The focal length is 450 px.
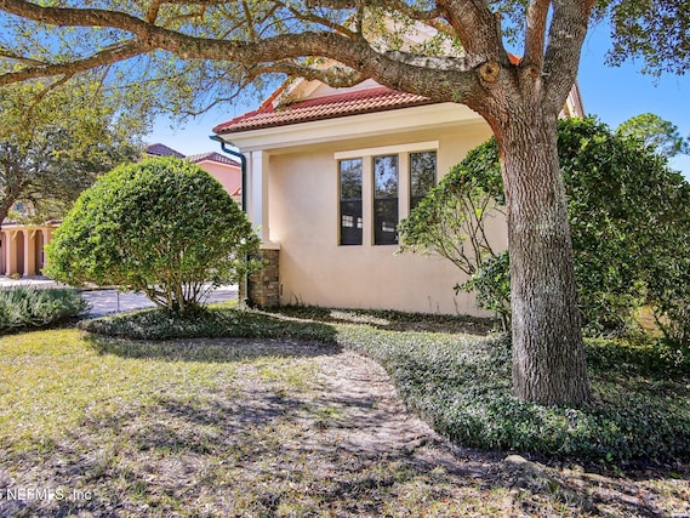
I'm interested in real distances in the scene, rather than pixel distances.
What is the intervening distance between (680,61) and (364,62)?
4.57 meters

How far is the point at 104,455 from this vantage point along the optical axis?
2887mm

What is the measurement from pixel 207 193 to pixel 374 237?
153 inches

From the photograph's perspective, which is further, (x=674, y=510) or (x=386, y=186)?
(x=386, y=186)

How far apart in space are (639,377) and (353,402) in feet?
9.32

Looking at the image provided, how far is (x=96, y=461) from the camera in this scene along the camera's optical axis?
281 centimetres

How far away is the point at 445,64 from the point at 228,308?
272 inches

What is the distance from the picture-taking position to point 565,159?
466 centimetres

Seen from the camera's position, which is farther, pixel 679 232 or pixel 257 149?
pixel 257 149

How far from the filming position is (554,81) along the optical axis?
11.6 feet

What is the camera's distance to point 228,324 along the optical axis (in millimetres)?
7565

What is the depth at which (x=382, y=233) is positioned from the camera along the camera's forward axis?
988 cm

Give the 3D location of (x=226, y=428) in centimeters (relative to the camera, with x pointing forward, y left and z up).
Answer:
(335, 88, -126)

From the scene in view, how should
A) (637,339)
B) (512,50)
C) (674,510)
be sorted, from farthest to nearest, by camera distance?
(512,50) > (637,339) > (674,510)

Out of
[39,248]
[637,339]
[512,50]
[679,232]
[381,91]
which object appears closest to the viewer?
[679,232]

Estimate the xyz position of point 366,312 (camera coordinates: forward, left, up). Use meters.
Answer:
(9.44, -0.46, -1.12)

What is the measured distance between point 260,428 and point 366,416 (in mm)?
888

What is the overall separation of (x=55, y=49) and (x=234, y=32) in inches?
87.3

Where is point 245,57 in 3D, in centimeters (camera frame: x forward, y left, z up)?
(365, 81, 163)

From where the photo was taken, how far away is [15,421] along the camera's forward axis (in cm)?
350

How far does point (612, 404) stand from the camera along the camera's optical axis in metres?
3.39

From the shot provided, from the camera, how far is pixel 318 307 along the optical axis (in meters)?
10.2

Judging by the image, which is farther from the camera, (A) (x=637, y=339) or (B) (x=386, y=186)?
(B) (x=386, y=186)
